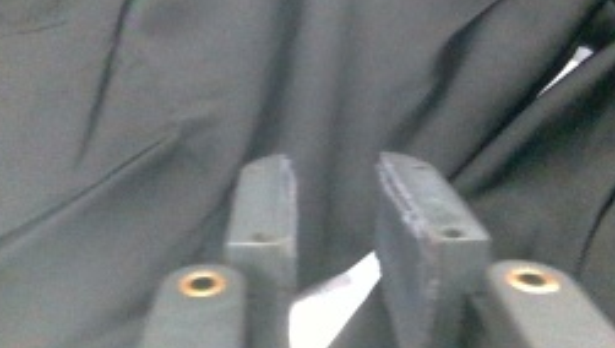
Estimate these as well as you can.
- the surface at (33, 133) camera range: 0.149 metres
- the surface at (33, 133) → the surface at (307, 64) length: 0.082 metres
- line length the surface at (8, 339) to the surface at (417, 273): 0.086 metres
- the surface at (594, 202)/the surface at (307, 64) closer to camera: the surface at (594, 202)
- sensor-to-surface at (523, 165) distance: 0.134 metres
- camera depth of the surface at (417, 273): 0.078 metres
